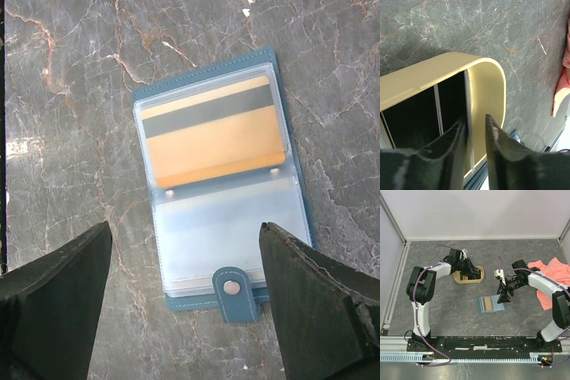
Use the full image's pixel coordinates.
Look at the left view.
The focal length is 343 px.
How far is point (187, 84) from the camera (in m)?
0.23
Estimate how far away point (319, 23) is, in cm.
21.6
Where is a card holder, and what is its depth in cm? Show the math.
Location: (226, 230)
Edges: (200, 69), (250, 321)
Apparent size = √((250 - 200)² + (321 - 69)²) = 257 px
Real size ≈ 16.6 cm
Distance = focal length × real size / apparent size = 343 × 16.6 / 257 = 22.2 cm
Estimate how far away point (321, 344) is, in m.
0.08
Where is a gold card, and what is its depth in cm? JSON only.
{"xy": [215, 135], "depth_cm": 21.6}
